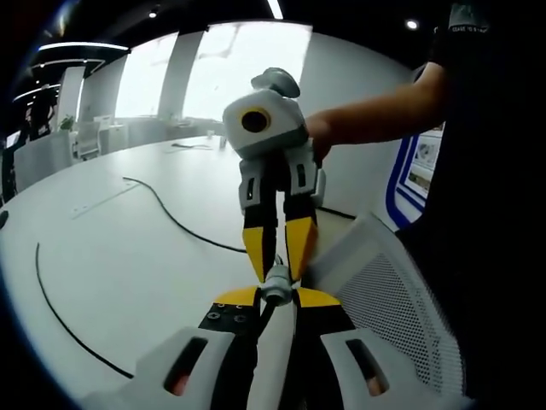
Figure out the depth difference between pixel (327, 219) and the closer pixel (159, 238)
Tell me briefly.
2.12 m.
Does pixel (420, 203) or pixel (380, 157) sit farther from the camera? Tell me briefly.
Pixel (380, 157) is farther.
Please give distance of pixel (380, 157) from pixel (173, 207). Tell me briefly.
approx 2.47 m
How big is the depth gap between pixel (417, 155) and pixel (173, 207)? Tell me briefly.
by 0.96 m
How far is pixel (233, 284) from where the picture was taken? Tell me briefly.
About 0.28 m.
